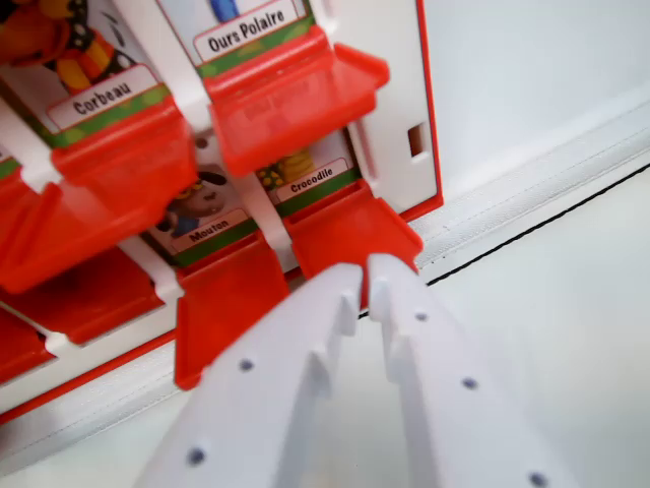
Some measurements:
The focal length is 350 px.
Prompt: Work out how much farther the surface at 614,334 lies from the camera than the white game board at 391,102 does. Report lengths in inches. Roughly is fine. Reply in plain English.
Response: by 2 inches

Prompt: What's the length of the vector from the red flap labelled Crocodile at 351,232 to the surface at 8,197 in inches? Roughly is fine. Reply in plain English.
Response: Straight line: 3 inches.

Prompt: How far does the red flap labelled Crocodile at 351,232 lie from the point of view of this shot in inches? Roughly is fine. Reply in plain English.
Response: Roughly 4 inches.

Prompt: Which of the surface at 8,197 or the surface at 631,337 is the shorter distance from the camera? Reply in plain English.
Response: Closer: the surface at 8,197

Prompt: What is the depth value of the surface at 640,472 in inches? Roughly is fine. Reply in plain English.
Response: The depth is 5 inches.

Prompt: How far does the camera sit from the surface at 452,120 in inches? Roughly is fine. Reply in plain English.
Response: 4 inches from the camera.

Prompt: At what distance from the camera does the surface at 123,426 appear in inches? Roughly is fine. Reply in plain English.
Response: Estimated at 5 inches.

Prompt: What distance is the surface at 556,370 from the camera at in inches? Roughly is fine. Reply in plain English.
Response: 5 inches or so.

